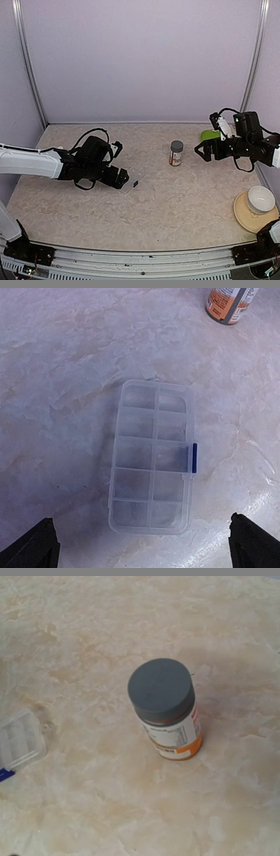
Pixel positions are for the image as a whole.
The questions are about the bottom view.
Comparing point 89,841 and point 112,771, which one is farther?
point 112,771

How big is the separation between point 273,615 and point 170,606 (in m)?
0.15

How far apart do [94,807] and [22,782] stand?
4.00 inches

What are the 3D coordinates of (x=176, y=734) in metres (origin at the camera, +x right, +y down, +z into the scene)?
(0.031, 0.016, 0.252)

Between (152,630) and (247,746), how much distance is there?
20.9 cm

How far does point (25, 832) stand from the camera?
1.021 ft

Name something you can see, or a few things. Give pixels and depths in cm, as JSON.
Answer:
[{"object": "grey cap", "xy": [160, 689], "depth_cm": 22.7}, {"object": "bottle", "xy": [169, 717], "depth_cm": 22.6}]

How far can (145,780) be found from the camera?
0.31 metres

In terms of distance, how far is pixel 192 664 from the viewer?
36.3 cm

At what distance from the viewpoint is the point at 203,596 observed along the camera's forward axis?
418 mm

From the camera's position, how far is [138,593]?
1.491ft

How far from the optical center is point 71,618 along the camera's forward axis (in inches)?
18.22

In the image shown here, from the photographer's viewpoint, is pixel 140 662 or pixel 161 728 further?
pixel 140 662

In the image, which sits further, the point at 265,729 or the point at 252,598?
the point at 252,598

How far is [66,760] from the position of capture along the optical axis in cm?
34.2

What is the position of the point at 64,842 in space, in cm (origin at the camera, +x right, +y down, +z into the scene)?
(-8.0, 13.3, 29.6)

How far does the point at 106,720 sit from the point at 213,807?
0.16 meters

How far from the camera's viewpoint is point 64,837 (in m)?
0.30
